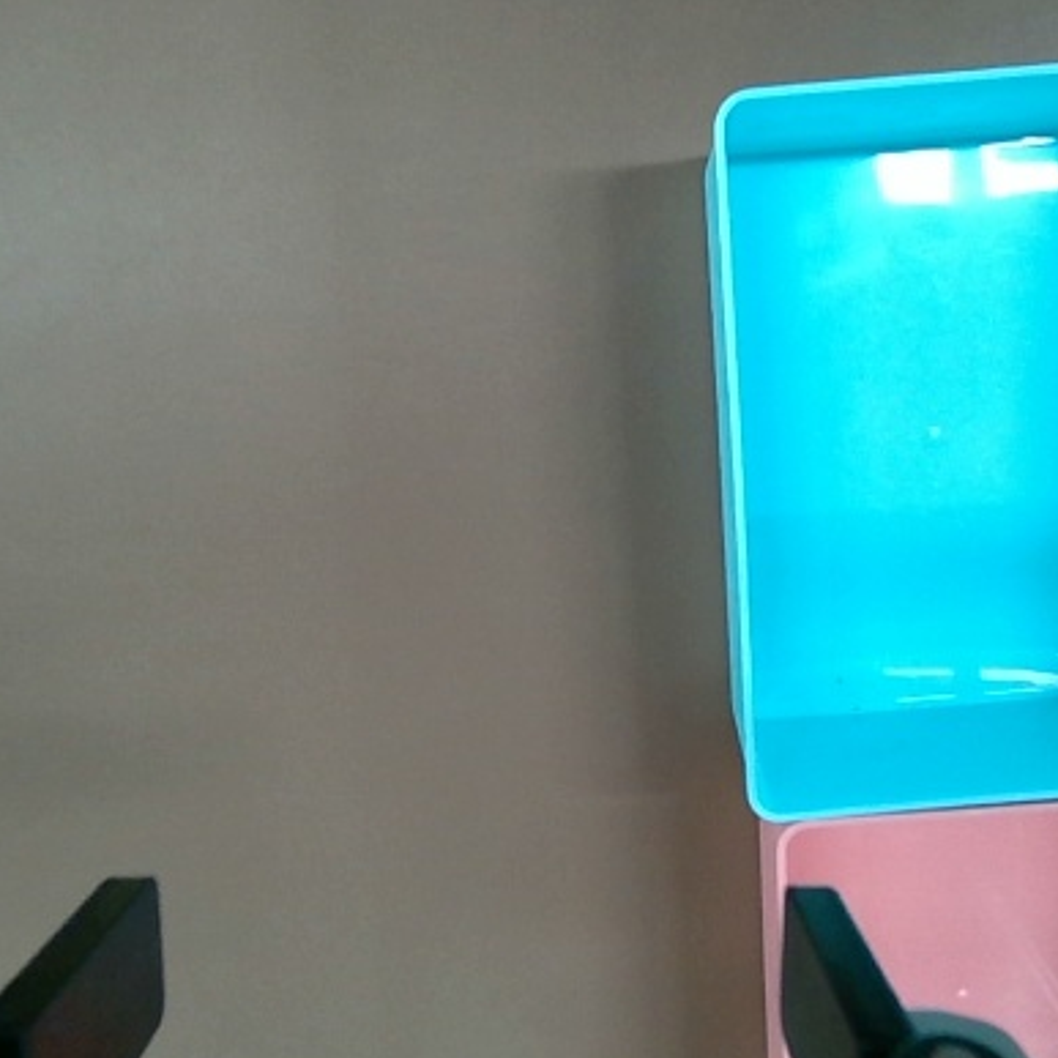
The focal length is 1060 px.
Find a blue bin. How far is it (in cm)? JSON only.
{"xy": [1010, 285], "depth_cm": 54.0}
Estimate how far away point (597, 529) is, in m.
0.560
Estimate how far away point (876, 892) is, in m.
0.594
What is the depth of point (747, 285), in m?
0.542
